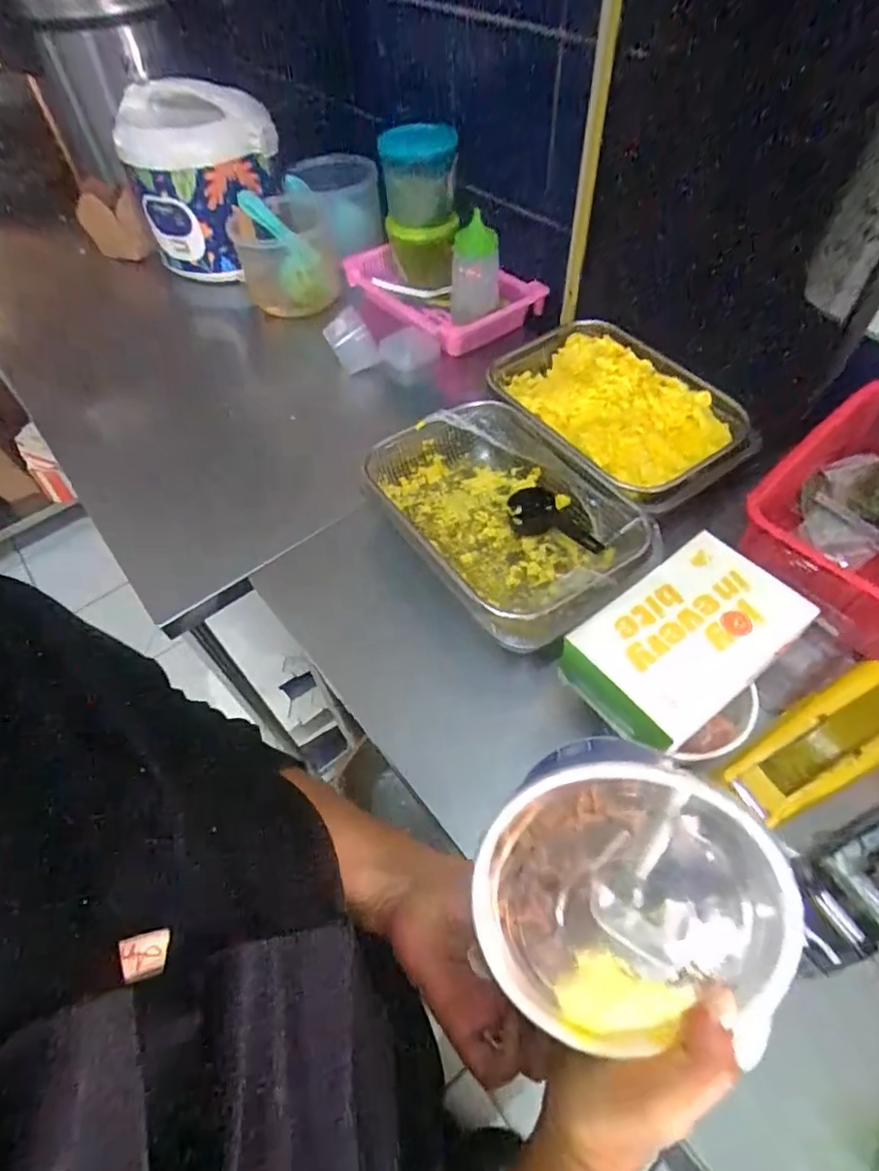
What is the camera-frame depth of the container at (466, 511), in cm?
64.6
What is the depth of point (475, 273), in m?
0.841
